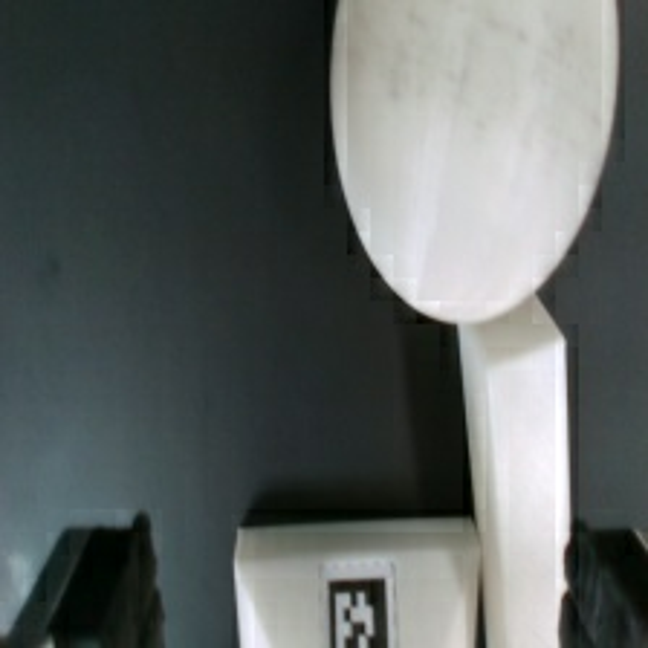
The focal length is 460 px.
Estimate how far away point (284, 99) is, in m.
0.134
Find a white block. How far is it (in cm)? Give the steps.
Location: (403, 582)
Edge pixels: (238, 582), (475, 582)
Apparent size = 475 - 238 = 237 px
True size ≈ 8.3 cm
Depth = focal length · true size / apparent size = 460 · 8.3 / 237 = 16.1 cm
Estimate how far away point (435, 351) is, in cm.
15.3
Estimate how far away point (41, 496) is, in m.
0.163
